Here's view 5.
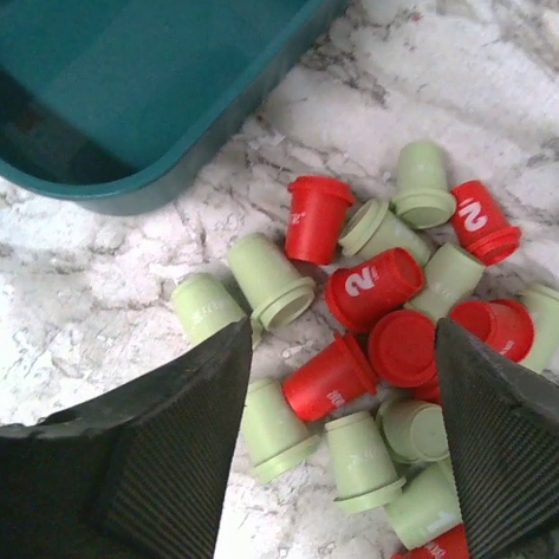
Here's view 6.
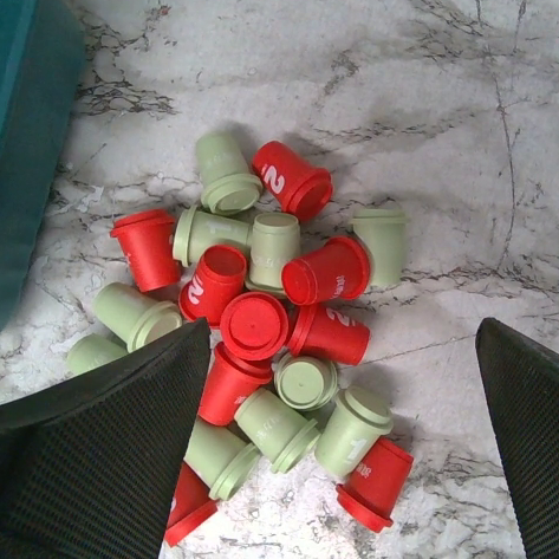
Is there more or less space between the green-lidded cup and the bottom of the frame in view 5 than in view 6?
more
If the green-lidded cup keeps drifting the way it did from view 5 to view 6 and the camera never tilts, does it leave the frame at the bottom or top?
bottom
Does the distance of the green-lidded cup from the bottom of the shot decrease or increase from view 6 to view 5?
increase
